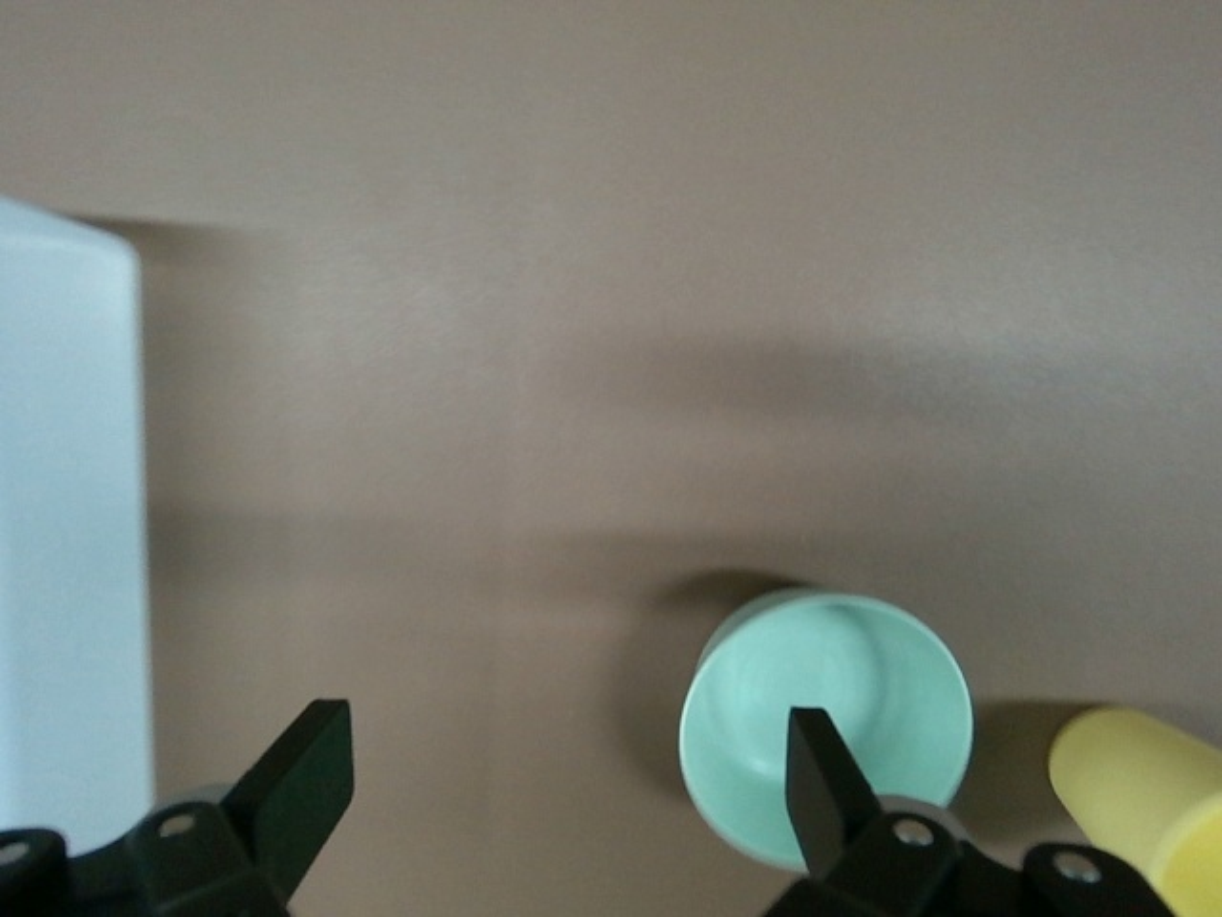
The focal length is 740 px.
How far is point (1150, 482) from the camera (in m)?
0.33
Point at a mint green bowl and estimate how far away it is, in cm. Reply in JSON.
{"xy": [854, 658], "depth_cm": 34.0}
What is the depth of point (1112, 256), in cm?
31.6
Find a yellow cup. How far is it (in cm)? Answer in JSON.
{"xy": [1138, 784], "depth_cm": 29.6}
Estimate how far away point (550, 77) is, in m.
0.30
